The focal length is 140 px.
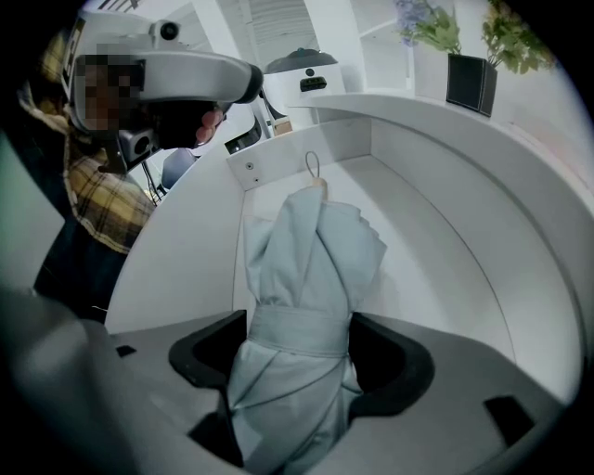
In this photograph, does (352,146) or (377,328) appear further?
(352,146)

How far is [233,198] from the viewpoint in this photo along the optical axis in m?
0.222

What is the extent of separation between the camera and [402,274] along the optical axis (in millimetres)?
123

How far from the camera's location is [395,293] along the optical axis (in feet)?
0.379

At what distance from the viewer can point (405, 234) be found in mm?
145

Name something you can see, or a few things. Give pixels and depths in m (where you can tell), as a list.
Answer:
- folded pale blue umbrella (305,277)
- open white drawer (209,242): 0.144 m

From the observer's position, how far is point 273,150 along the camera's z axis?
224mm

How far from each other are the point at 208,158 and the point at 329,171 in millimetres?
206

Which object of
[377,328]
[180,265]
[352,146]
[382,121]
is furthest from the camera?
[352,146]

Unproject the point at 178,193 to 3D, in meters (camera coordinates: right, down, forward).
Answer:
(-0.119, -0.047, 0.110)

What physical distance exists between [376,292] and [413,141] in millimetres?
219

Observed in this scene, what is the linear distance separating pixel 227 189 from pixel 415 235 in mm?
278

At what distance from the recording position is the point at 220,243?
164 mm

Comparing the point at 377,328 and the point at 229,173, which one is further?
the point at 229,173

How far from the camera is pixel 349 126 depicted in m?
0.209

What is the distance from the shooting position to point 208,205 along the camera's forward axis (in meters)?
0.155

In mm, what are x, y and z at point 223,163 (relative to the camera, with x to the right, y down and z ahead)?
(-129, -133, 207)

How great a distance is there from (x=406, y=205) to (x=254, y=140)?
997mm
